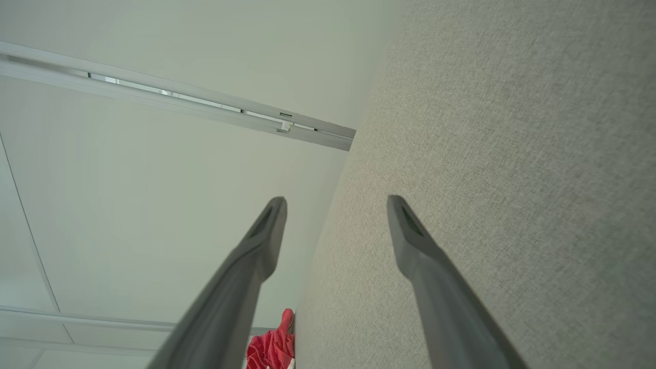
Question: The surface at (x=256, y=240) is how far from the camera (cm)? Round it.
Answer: The depth is 9 cm.

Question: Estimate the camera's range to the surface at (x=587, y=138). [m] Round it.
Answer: Maybe 0.12 m.

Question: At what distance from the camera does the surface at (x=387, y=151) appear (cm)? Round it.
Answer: Around 30 cm.

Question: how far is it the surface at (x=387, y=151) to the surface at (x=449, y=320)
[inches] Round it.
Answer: 10 in

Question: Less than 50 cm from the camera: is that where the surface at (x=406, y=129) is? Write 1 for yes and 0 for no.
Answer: 1

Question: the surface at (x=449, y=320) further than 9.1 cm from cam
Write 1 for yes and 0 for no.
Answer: 0

